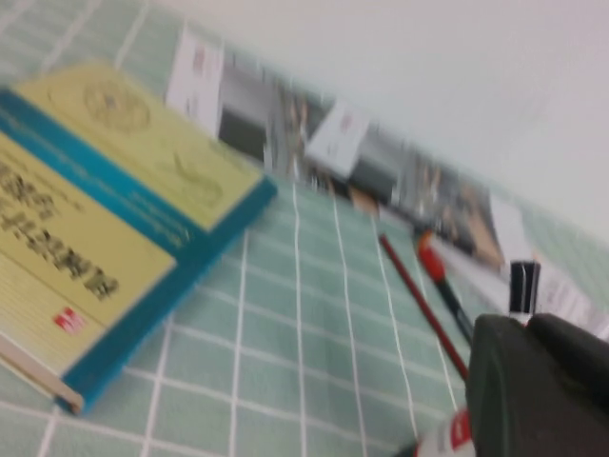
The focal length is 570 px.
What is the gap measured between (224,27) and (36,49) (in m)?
0.288

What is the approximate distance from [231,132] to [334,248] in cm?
15.7

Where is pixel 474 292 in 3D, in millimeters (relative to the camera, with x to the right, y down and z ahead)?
(182, 59, 597)

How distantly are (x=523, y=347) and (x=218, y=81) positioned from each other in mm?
586

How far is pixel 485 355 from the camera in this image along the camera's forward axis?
10.4cm

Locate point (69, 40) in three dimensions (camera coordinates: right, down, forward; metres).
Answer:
(-0.213, -0.182, 0.541)

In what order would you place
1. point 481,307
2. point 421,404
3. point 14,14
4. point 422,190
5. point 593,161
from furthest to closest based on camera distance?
point 593,161
point 422,190
point 481,307
point 14,14
point 421,404

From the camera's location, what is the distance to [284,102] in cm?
68.9

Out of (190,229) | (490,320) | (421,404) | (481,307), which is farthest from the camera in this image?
(481,307)

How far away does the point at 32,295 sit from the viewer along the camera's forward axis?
0.302 metres

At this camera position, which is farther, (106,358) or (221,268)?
(221,268)

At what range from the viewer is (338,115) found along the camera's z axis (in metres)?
0.736

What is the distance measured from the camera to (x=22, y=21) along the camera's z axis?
52.2cm

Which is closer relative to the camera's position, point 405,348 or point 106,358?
point 106,358

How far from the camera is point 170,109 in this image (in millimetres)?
501

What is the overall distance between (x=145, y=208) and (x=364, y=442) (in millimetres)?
215

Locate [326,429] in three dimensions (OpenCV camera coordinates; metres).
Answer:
(0.018, 0.126, 0.374)

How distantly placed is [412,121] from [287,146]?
0.285 m

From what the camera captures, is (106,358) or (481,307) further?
(481,307)

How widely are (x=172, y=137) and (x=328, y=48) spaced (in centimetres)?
35.7

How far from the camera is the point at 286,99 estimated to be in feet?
2.295

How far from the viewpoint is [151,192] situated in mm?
408

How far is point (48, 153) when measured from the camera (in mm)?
380
